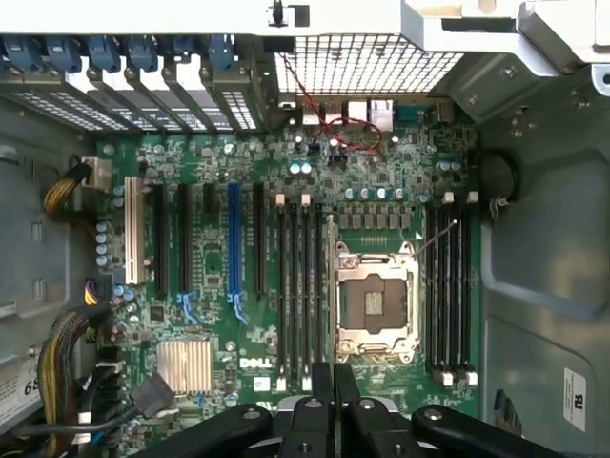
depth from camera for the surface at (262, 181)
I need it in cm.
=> 31.6 cm
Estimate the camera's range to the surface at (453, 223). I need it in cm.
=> 31.7 cm
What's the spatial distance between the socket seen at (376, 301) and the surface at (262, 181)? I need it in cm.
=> 14.0 cm
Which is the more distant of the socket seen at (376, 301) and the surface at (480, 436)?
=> the socket seen at (376, 301)
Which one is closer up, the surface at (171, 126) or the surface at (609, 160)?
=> the surface at (609, 160)
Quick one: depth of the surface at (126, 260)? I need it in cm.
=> 30.1 cm
